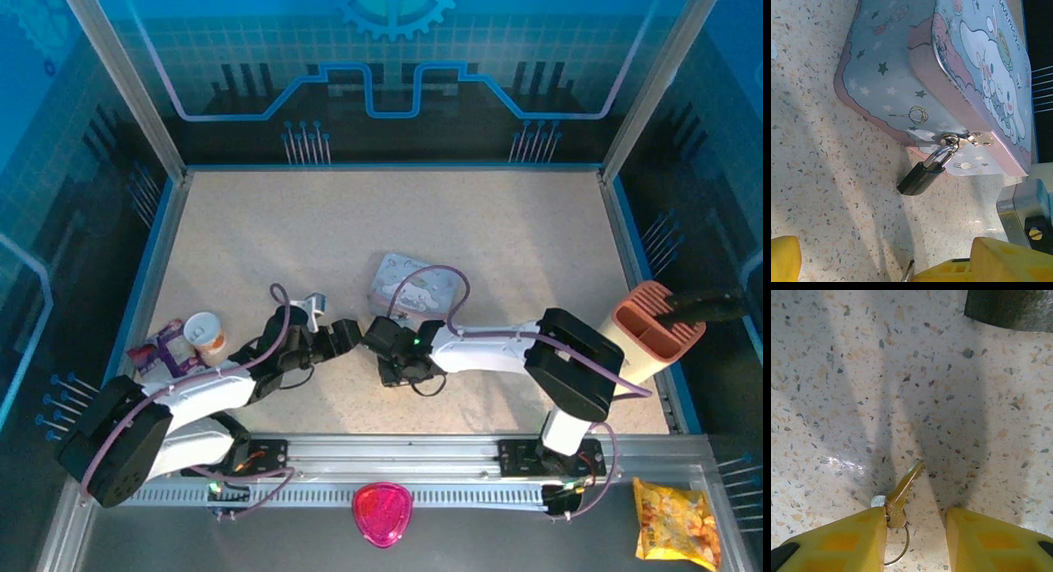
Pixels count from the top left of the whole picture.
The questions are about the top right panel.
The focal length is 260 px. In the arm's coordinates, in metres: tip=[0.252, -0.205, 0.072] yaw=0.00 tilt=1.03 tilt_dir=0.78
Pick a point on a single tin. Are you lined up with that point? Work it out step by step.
Single tin: at (888, 84)
Where the gripper would land if it went straight down: (793, 235)
Error right in the image ≈ 0.027 m
Error up in the image ≈ 0.081 m
Image right, in the arm's axes = (cos(yaw), sin(yaw)) = (cos(0.00), sin(0.00)) = (1.000, 0.000)
Image up, in the arm's axes = (-sin(yaw), cos(yaw)) = (0.000, 1.000)
Move = error right × image right + error up × image up = 0.027 × (1.000, 0.000) + 0.081 × (0.000, 1.000) = (0.027, 0.081) m
Target = tip + move = (0.252, -0.205) + (0.027, 0.081) = (0.279, -0.124) m
Length of the move = √(0.027² + 0.081²) = 0.085 m
Lined up (within 0.02 m)? 0.085 ≥ 0.02, so no
